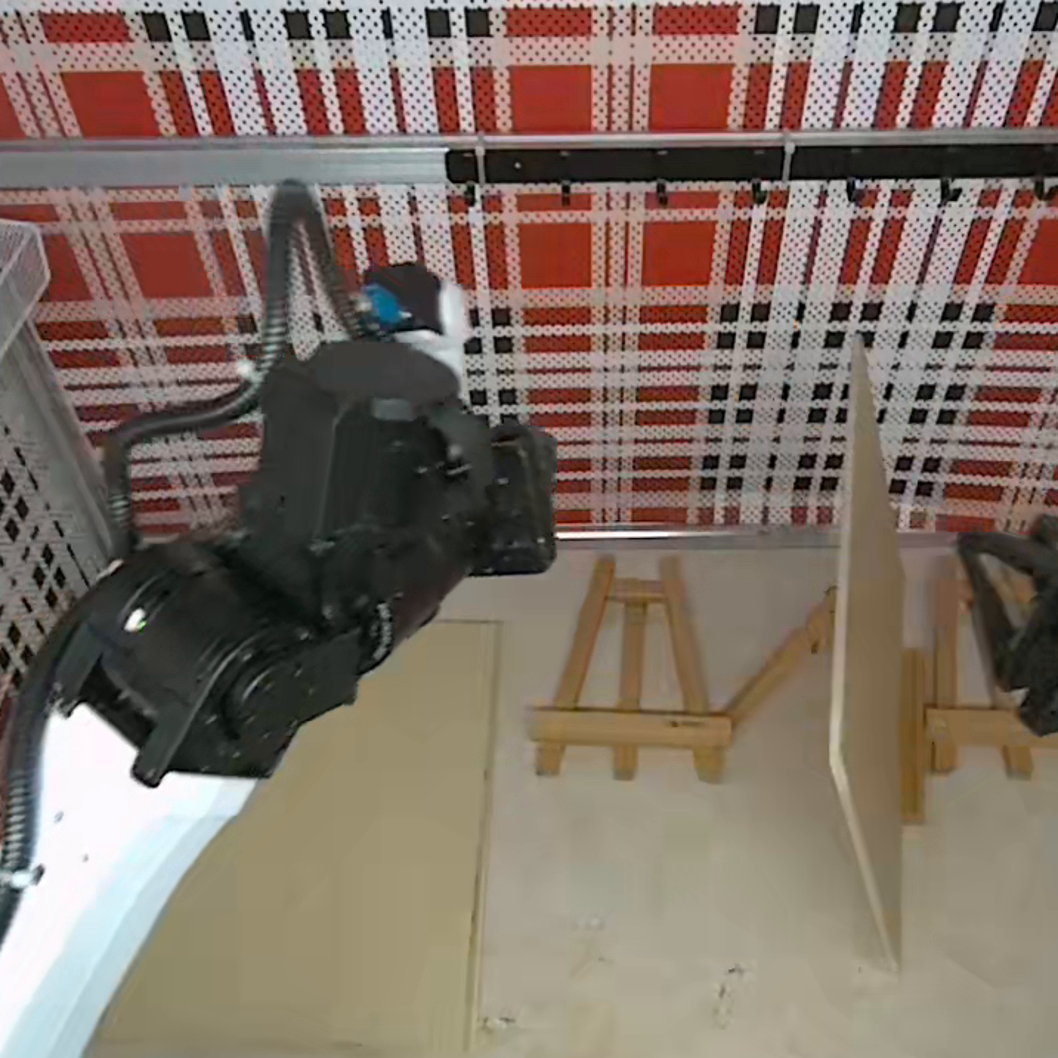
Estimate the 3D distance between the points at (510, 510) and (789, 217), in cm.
62.0
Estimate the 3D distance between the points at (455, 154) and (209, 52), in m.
0.21
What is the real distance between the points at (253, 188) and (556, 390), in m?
0.35
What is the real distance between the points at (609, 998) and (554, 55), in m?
0.77
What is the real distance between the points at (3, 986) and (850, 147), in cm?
87.1
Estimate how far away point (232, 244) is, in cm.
98.8
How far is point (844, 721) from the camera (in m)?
0.68
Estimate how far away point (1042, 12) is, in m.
0.84
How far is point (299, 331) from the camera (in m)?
1.07
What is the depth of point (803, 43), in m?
0.86
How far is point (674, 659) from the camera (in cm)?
113.9
